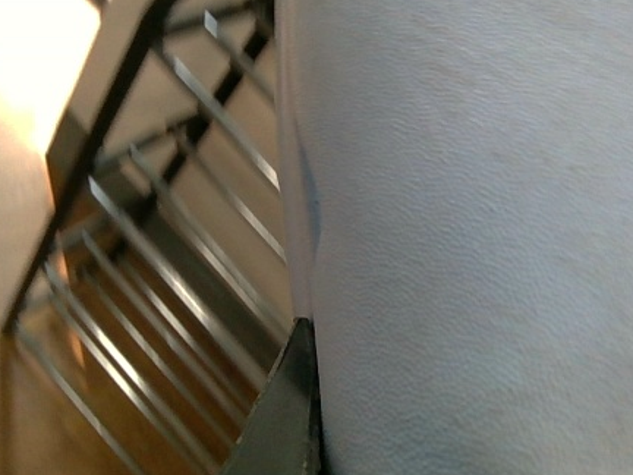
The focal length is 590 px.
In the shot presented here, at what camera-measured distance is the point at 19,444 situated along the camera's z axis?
607mm

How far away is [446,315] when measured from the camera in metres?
0.068

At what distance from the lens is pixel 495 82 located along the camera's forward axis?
7.5 centimetres

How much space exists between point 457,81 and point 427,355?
0.114ft

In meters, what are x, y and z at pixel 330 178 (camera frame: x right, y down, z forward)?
(0.002, -0.008, 0.079)

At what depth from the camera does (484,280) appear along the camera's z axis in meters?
0.068

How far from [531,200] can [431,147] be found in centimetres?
1.3

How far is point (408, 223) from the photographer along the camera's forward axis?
0.234 ft

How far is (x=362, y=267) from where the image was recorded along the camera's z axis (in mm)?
73

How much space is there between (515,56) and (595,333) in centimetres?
3.6

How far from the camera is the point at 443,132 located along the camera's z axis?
0.073 m

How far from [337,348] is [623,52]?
0.055 m

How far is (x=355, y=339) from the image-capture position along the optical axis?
73 mm

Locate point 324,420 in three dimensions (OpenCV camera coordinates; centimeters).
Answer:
(0.1, 2.2, 7.0)
